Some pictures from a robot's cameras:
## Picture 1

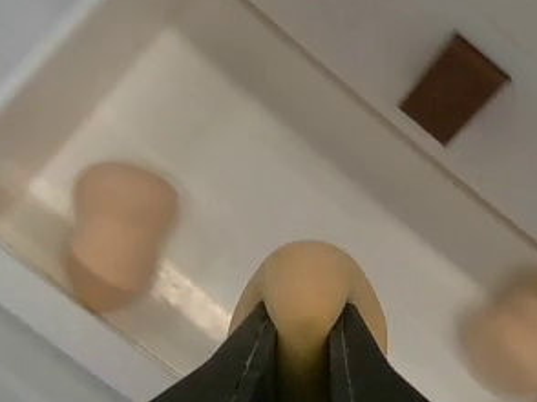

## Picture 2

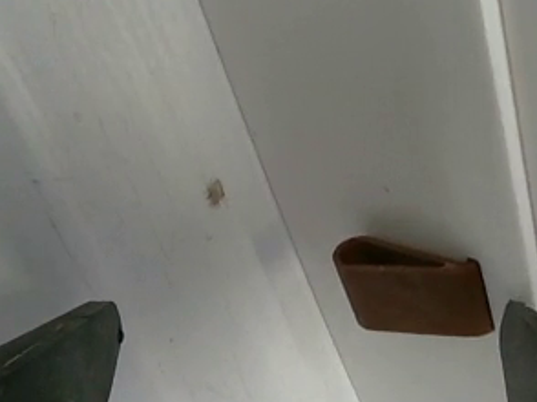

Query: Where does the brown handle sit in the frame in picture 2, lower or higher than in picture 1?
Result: Lower.
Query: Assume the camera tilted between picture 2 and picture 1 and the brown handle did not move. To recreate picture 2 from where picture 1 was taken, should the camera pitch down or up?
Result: Up.
